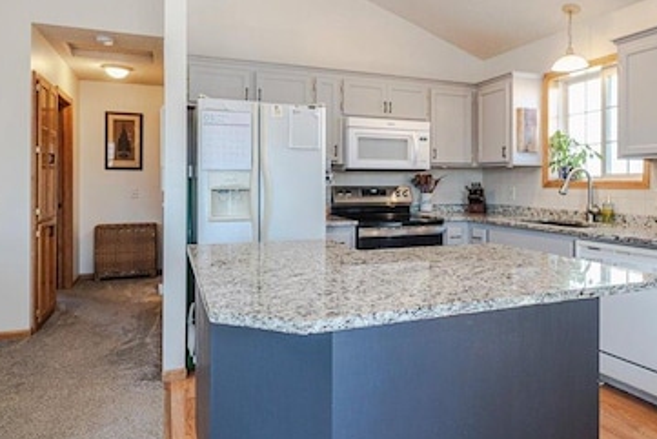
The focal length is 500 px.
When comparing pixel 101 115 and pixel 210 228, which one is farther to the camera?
pixel 101 115

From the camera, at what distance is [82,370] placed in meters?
3.45

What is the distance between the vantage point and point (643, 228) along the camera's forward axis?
3079 millimetres

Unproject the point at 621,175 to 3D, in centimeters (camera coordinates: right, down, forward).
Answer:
(212, -32, 340)

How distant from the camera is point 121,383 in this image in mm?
3237

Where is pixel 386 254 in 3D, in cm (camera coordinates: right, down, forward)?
(26, 14, 211)

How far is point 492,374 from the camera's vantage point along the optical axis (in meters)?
1.58

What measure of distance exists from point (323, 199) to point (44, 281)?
8.87 feet

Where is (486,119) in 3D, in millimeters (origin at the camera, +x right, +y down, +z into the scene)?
(1451, -921, 4323)

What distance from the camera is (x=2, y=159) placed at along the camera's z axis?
3960mm

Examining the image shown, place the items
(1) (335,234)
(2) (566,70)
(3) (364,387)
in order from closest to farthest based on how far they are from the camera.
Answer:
(3) (364,387)
(2) (566,70)
(1) (335,234)

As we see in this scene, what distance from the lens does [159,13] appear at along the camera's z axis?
413 cm

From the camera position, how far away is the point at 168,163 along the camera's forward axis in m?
3.15

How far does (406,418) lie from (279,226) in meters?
2.07

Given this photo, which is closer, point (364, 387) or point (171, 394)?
point (364, 387)

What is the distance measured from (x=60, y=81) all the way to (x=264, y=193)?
3.09m

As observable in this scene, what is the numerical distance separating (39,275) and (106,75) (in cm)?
265

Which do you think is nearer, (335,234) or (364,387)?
(364,387)

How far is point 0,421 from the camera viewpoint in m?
2.77

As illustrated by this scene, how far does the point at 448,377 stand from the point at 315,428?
416 millimetres

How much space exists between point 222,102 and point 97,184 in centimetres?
371

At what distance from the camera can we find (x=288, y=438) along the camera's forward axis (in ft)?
4.84

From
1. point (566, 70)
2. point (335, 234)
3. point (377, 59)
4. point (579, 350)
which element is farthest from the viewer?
point (377, 59)
